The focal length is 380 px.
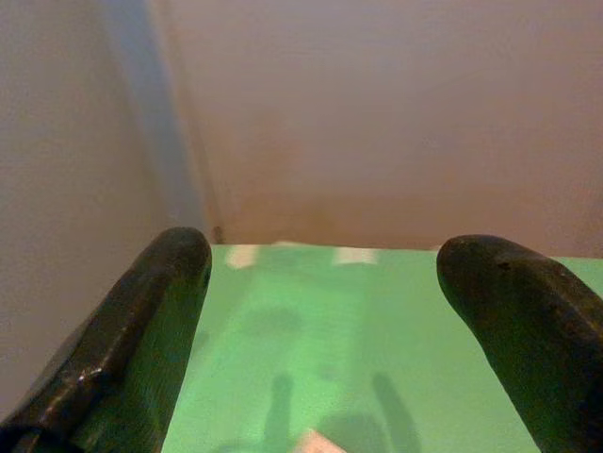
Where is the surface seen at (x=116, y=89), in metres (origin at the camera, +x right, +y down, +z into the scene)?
(-0.381, -0.282, 0.794)

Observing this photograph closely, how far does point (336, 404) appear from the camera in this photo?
0.309 meters

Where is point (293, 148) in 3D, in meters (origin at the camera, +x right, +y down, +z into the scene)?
(-0.013, -0.160, 0.805)

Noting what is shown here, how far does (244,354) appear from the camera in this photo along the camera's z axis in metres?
0.354

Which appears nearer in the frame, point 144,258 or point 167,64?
point 144,258

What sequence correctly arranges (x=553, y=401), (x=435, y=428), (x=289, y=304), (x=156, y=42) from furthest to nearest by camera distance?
1. (x=156, y=42)
2. (x=289, y=304)
3. (x=435, y=428)
4. (x=553, y=401)

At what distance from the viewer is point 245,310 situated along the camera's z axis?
401 mm

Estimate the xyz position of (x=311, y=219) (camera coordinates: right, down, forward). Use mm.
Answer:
(27, -13, 875)

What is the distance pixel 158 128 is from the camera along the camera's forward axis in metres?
0.827

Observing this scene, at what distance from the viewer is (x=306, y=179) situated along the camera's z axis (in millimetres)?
832

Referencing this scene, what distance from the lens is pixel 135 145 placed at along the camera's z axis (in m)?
0.847

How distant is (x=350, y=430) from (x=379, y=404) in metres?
0.032

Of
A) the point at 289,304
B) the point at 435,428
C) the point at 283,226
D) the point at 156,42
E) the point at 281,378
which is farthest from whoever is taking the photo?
the point at 283,226

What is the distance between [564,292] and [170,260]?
0.075 m

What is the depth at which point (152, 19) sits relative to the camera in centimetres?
71.6

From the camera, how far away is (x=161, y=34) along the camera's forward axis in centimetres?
73.1

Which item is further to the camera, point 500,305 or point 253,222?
point 253,222

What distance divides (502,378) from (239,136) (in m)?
0.780

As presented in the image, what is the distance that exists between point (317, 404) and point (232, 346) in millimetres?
98

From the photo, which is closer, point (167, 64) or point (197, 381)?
point (197, 381)

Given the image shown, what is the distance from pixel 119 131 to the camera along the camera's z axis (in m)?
0.809

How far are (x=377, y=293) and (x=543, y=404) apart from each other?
1.154 feet
